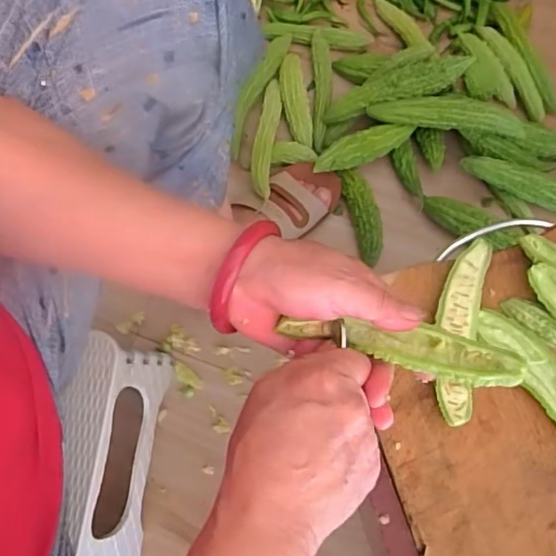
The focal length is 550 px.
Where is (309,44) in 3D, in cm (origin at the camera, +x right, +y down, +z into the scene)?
(4.5, -33.6, 78.5)

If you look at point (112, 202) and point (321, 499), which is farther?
point (112, 202)

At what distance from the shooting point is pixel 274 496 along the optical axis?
0.881 feet

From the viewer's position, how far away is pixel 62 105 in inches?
13.64

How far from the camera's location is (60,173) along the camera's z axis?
1.014ft

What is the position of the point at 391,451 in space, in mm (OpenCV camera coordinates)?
(86, 132, 415)

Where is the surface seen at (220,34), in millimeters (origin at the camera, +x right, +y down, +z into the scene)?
(-41, -173, 387)

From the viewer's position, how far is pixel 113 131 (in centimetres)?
36.9

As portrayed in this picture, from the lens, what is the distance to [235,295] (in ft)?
1.05

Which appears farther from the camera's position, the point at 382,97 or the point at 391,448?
the point at 382,97

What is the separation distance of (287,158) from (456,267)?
1.155 feet

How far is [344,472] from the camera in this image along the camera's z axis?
283mm

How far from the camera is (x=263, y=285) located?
30.9 centimetres

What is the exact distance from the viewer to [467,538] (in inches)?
15.62

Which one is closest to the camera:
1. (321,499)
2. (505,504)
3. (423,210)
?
(321,499)

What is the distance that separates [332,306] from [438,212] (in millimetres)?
423

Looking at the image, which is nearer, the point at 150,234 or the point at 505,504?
the point at 150,234

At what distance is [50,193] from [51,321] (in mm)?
118

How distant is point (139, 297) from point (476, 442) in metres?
0.43

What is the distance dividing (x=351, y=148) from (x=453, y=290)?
1.011 feet

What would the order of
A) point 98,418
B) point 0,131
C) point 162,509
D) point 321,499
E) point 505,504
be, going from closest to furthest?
point 321,499, point 0,131, point 505,504, point 98,418, point 162,509

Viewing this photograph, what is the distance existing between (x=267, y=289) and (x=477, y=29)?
63.3 cm

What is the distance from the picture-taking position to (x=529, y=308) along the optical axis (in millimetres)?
432
